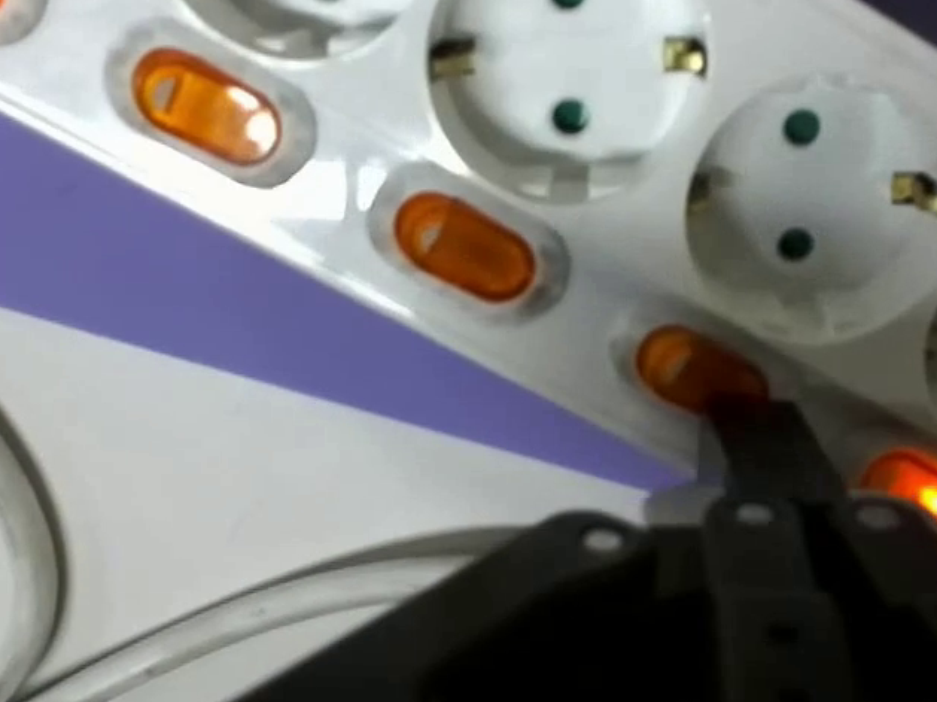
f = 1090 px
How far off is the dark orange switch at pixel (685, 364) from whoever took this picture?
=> In camera coordinates, the dark orange switch at pixel (685, 364) has a depth of 17cm.
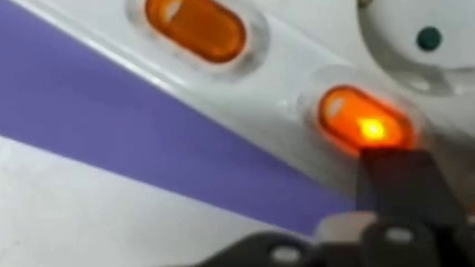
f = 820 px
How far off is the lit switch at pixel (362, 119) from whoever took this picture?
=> In camera coordinates, the lit switch at pixel (362, 119) has a depth of 17cm.
